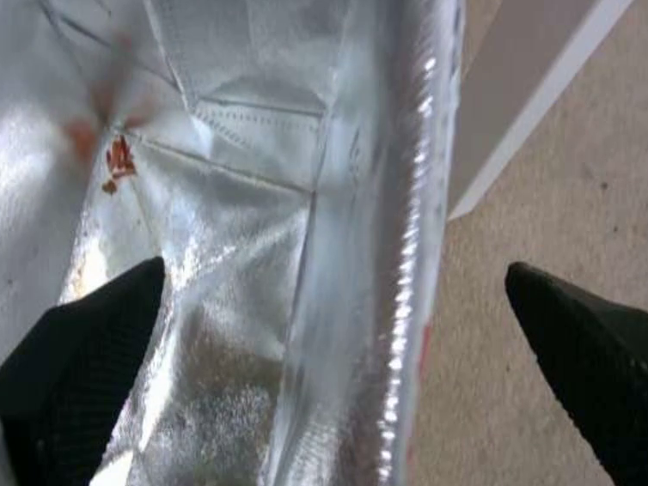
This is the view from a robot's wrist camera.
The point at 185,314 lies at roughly 306 millimetres from the camera.
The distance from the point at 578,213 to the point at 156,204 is 345 millimetres.
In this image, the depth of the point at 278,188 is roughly 340 millimetres.
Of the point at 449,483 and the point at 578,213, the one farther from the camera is the point at 578,213.
